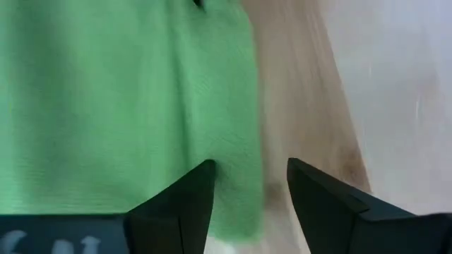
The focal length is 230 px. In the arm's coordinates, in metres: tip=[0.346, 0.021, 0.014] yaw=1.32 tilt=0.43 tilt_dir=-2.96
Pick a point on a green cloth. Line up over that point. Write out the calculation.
Green cloth: at (129, 103)
Where the gripper would land: (252, 165)
Offset right in the picture ≈ -0.069 m
Offset up in the picture ≈ 0.035 m
Picture right, in the arm's axes = (cos(yaw), sin(yaw)) = (cos(1.32), sin(1.32)) = (0.248, 0.969)
Picture up, in the arm's axes = (-sin(yaw), cos(yaw)) = (-0.969, 0.248)
Move = offset right · picture right + offset up · picture up = -0.069 · (0.248, 0.969) + 0.035 · (-0.969, 0.248) = (-0.051, -0.058) m
Target = tip + move = (0.346, 0.021) + (-0.051, -0.058) = (0.295, -0.037) m
Length of the move = √((-0.051)² + (-0.058)²) = 0.077 m
Lined up before the move (within 0.02 m)? 0.077 ≥ 0.02, so no
